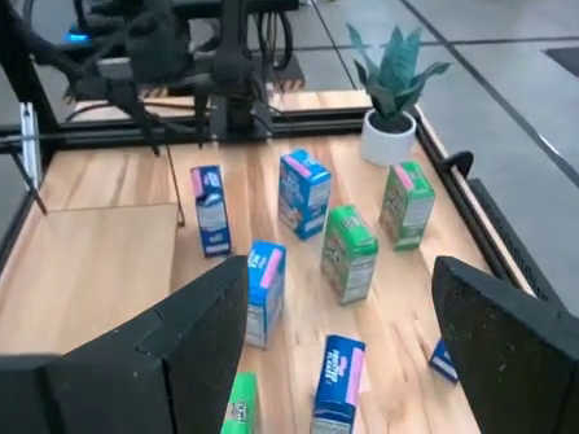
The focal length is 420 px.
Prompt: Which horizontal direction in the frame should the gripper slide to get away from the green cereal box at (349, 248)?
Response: Left.

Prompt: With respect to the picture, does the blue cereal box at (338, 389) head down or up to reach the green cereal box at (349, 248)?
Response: Up.

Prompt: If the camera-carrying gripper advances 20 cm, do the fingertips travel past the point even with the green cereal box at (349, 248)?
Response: Nope.

